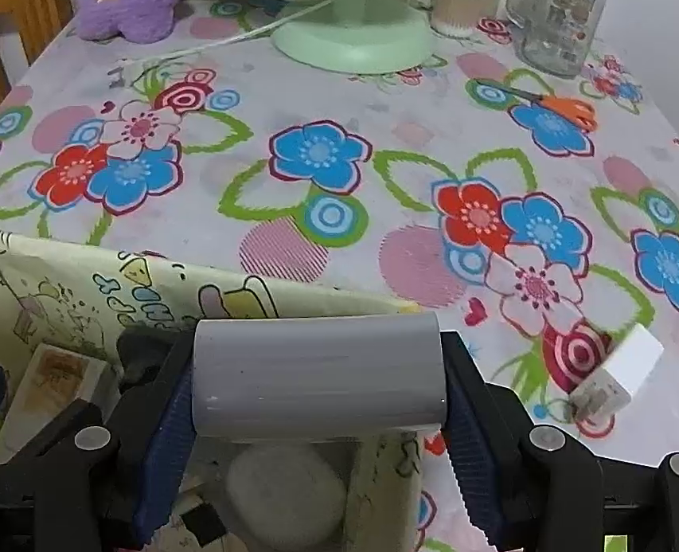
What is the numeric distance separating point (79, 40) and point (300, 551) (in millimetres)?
544

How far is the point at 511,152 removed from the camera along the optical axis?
0.381m

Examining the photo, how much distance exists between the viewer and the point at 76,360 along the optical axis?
0.215 meters

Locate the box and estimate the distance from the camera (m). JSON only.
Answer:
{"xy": [372, 478], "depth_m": 0.163}

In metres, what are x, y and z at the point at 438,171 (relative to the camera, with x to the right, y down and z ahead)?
(0.075, -0.077, 0.358)

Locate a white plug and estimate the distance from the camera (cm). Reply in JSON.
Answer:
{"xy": [622, 378], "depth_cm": 22.2}

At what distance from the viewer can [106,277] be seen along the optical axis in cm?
17.3

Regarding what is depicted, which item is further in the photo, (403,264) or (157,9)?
(157,9)

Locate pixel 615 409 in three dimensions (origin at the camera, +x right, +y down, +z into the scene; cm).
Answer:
(14.8, 7.6, 22.8)

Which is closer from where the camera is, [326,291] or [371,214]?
[326,291]

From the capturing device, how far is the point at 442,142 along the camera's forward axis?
380 millimetres

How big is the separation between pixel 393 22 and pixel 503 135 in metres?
0.179

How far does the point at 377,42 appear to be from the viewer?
43.2 centimetres

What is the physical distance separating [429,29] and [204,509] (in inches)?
19.15

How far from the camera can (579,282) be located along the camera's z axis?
1.001 feet

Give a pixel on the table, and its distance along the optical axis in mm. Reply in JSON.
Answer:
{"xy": [403, 167], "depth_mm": 358}

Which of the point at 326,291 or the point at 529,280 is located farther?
the point at 529,280

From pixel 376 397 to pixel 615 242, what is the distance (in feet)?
1.013

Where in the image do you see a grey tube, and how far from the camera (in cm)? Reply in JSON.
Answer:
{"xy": [316, 378], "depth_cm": 10.1}

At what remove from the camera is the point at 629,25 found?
550 millimetres

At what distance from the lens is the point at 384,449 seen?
15.7 centimetres
